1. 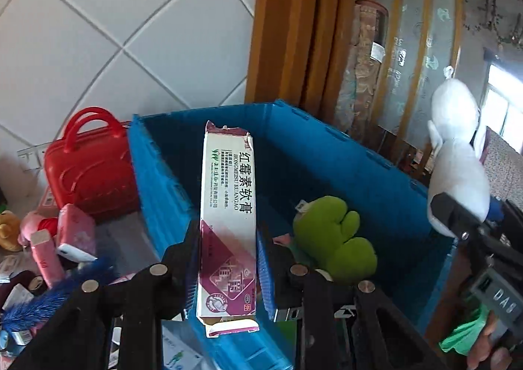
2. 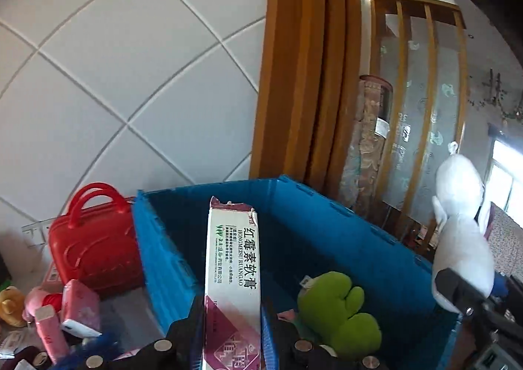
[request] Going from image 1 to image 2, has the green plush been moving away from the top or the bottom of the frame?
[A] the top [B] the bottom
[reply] [A] the top
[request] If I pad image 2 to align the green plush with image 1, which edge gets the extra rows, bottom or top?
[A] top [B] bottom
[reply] [B] bottom
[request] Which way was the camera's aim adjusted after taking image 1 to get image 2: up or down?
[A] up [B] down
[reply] [A] up
